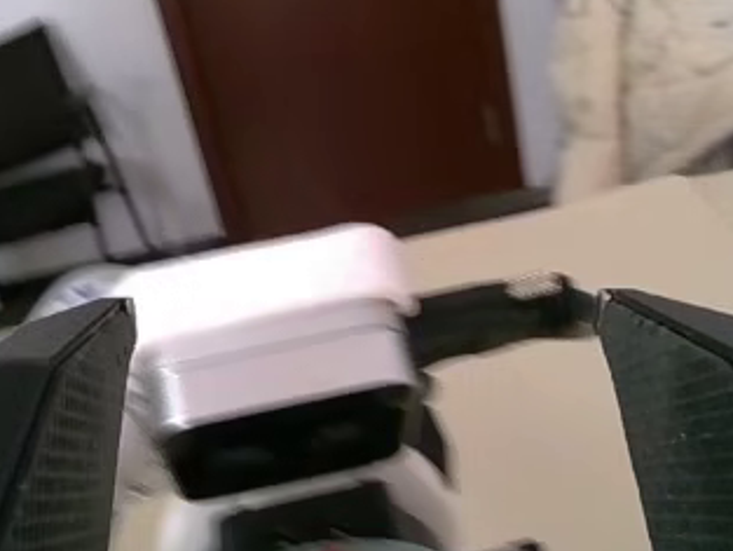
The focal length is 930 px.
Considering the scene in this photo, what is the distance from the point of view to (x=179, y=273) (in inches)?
5.48

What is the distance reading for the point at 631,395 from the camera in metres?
0.103

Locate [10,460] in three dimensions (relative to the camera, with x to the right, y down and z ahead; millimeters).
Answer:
(-26, 13, 65)

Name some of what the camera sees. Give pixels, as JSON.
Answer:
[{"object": "black chair", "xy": [10, 118]}]

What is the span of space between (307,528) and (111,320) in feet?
0.259

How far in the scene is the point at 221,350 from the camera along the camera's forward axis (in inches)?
5.23

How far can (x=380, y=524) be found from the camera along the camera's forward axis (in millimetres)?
166

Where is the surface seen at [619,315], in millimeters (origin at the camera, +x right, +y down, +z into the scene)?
(28, 4, 104)

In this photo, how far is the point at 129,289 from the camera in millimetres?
139

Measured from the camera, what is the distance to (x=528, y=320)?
0.504ft

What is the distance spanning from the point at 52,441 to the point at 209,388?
0.062m

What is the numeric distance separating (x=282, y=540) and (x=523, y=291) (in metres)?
0.061

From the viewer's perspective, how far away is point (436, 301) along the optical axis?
165 millimetres

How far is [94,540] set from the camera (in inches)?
3.41
